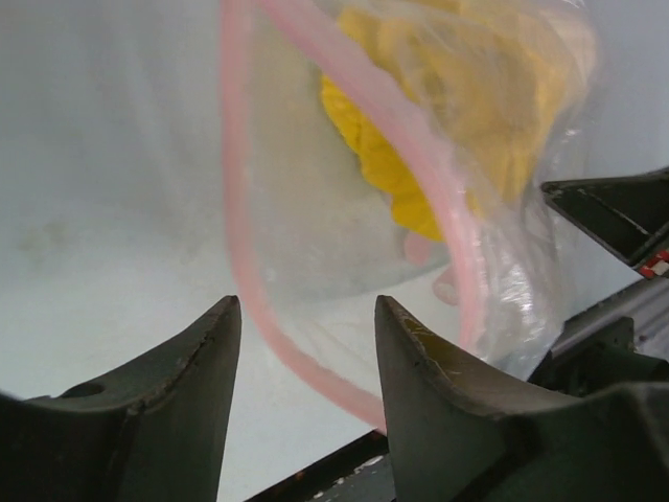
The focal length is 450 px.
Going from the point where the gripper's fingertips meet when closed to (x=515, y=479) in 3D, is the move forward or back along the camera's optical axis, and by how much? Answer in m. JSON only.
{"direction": "back", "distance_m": 0.095}

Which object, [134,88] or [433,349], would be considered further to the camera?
[134,88]

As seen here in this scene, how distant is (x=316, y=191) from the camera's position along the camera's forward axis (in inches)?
10.38

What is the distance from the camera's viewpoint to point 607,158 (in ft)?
1.603

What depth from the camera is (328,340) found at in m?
0.279

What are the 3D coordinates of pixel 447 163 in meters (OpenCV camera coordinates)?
(0.056, -0.043, 0.225)

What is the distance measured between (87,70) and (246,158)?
0.268 ft

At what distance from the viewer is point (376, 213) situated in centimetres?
29.4

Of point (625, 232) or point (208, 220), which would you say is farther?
point (625, 232)

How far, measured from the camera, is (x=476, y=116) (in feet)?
0.828

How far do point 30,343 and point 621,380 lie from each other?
0.483 meters

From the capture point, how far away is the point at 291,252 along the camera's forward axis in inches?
10.12

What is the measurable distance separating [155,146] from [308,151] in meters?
0.087

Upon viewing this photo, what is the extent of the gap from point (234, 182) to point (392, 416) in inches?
6.17

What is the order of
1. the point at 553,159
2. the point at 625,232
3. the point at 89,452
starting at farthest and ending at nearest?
the point at 553,159 > the point at 625,232 > the point at 89,452

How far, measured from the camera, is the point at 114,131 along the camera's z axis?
0.195 meters

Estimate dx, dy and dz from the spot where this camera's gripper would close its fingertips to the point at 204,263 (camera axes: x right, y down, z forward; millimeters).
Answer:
(-57, -12, 77)

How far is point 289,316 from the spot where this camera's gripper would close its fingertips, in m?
0.114

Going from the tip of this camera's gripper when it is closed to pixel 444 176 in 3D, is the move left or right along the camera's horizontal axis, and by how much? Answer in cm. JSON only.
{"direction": "right", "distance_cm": 6.3}

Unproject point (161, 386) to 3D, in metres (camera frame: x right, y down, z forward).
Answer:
(-0.030, 0.023, 0.076)

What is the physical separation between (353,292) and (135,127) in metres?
0.159

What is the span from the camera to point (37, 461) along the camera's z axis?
0.138ft

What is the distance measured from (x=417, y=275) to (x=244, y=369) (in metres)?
0.141

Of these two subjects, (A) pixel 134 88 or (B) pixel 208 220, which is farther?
(B) pixel 208 220

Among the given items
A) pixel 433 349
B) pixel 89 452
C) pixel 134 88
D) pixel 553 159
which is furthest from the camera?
pixel 553 159

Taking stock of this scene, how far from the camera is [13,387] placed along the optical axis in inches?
7.05

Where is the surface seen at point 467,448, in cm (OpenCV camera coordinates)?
(1.8, 2.7, 6.1)
